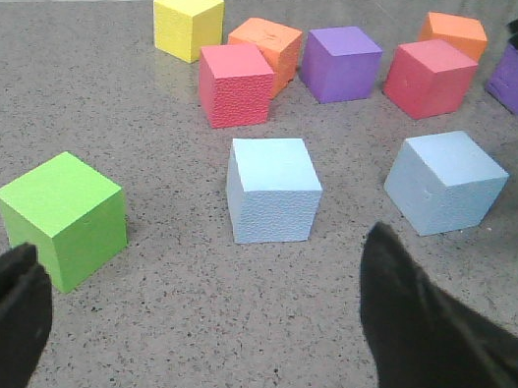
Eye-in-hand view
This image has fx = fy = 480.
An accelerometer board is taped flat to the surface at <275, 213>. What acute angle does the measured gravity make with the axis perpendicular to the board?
90°

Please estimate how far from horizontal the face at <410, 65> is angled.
88°

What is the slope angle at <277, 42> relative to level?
2°

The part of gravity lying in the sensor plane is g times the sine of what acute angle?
46°

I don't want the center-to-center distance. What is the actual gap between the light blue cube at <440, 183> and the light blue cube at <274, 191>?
3.3 in

